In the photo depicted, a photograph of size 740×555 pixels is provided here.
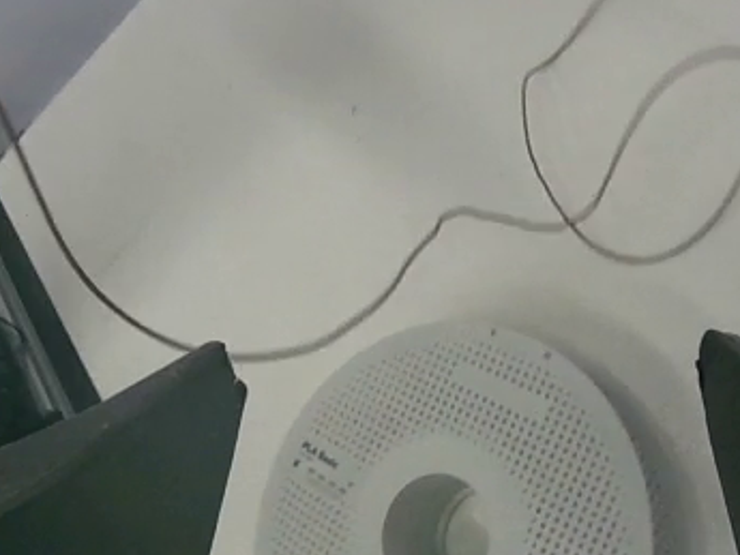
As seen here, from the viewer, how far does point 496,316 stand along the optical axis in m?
0.466

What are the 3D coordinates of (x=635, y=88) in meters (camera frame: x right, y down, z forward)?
(0.153, -0.109, 0.465)

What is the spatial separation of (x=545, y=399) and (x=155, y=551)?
0.274 metres

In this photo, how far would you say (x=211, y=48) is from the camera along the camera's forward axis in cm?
69.0

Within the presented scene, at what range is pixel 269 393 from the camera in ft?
1.758

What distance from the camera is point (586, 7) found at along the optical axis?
0.503 metres

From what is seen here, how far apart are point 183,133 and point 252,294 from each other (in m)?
0.171

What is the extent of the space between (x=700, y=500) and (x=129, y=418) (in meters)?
0.335

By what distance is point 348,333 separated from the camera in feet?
1.700

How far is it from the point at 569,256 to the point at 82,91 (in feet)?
1.645

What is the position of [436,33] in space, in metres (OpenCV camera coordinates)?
(0.046, -0.166, 0.564)

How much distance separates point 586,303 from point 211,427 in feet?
1.097

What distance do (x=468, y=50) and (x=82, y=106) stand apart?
38.0cm

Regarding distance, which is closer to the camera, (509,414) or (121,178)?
(509,414)

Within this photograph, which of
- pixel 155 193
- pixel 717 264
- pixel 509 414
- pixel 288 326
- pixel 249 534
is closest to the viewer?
pixel 509 414

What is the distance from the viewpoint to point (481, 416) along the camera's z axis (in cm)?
38.0

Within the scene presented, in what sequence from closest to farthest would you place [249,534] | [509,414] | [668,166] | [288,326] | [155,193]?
[509,414] → [668,166] → [249,534] → [288,326] → [155,193]

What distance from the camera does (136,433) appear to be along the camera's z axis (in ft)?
0.355

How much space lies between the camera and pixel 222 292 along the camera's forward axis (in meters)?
0.587

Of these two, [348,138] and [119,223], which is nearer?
[348,138]

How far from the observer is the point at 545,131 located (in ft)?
1.605

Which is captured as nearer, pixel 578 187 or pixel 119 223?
pixel 578 187

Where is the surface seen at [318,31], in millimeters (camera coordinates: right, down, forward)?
(-37, -183, 627)
